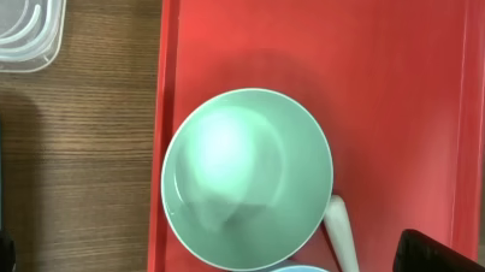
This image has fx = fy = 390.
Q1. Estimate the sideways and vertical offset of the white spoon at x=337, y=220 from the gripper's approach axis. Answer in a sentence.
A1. To center the white spoon at x=337, y=220 on the tool axis, the gripper moves 104 mm to the right and 145 mm down.

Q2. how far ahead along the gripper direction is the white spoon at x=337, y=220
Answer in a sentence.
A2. In the gripper's forward direction, the gap from the tips to the white spoon at x=337, y=220 measures 173 mm.

